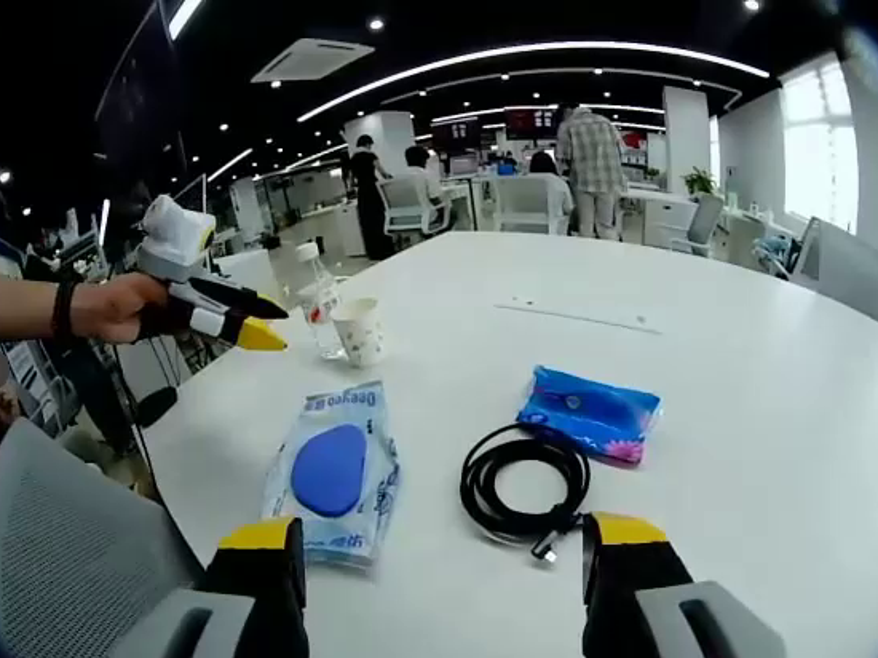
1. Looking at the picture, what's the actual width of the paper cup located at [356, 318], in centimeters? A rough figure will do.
6 cm
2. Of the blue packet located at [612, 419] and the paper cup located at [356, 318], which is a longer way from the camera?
the paper cup
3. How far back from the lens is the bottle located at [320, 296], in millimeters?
434 mm
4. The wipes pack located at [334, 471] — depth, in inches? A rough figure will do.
12 in
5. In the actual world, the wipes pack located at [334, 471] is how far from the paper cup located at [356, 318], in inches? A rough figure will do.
8 in
